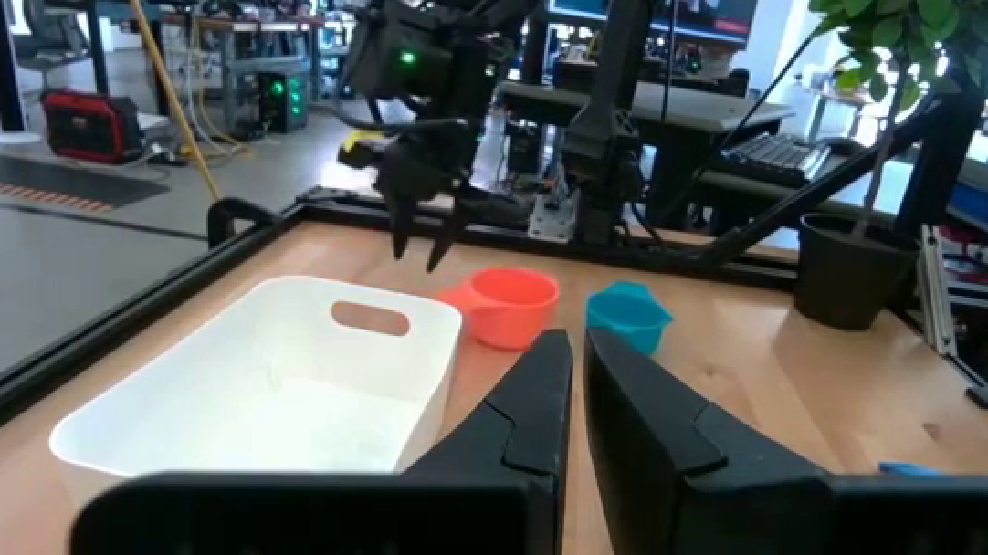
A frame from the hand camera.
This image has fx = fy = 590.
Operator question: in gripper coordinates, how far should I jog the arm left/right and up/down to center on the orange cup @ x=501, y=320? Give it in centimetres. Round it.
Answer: 3 centimetres left and 16 centimetres down
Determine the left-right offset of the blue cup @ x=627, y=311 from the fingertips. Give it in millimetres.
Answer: 85 millimetres right
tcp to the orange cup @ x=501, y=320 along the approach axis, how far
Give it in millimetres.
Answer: 353 millimetres
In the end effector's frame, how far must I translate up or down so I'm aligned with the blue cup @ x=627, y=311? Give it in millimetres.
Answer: 169 millimetres down
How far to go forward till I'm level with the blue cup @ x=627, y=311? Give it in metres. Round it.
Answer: 0.39 metres
